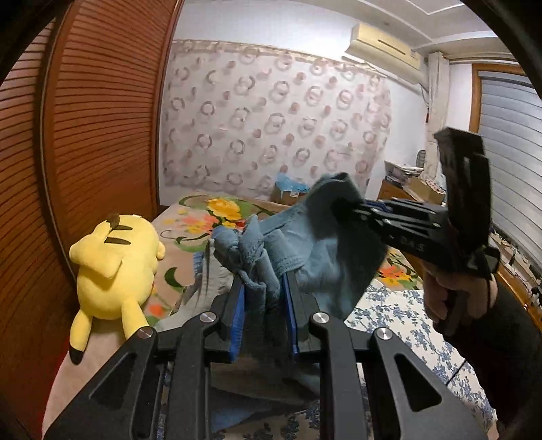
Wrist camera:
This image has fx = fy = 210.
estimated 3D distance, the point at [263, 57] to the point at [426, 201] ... 1.9 m
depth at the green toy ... Not in the image
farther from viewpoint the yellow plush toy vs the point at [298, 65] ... The point at [298, 65]
